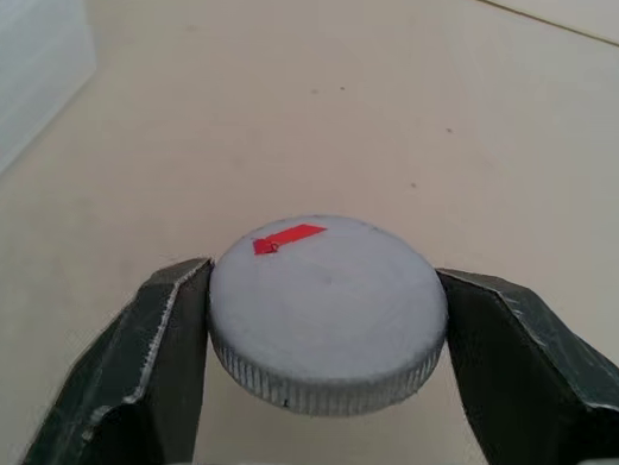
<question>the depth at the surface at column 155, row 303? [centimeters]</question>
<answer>It's 7.1cm away.</answer>
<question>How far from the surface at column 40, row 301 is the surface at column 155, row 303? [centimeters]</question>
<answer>Straight line: 7.1cm.</answer>
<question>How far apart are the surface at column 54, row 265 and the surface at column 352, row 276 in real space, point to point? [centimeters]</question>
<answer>It's about 8.9cm.</answer>
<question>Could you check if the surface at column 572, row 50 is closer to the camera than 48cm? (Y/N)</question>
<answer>Y</answer>
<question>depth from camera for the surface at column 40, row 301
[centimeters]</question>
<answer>12.2cm from the camera.</answer>
